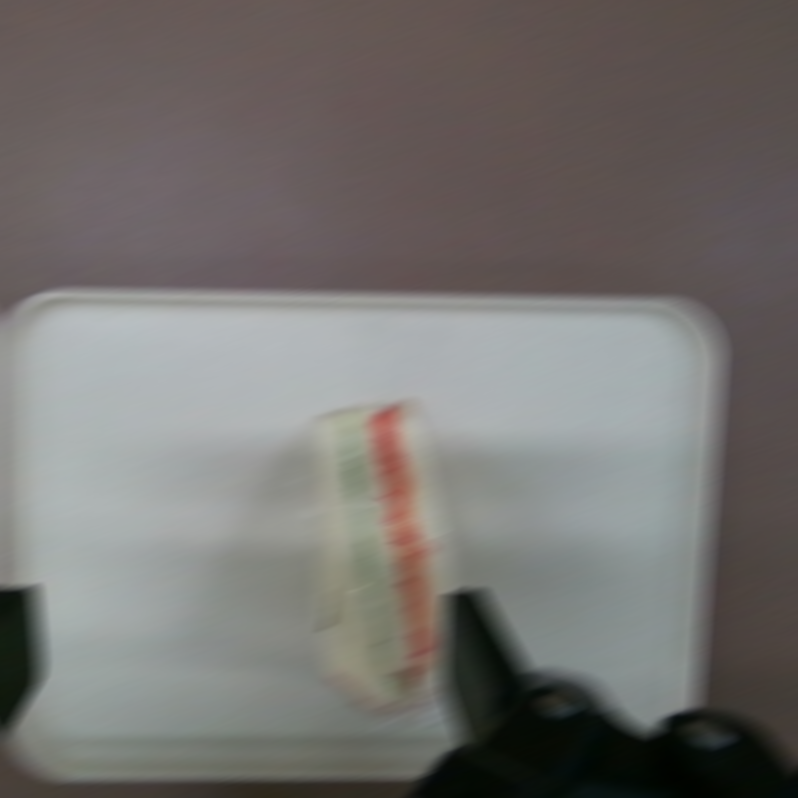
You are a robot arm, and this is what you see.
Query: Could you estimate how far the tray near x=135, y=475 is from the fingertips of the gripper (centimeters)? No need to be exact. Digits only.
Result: 22
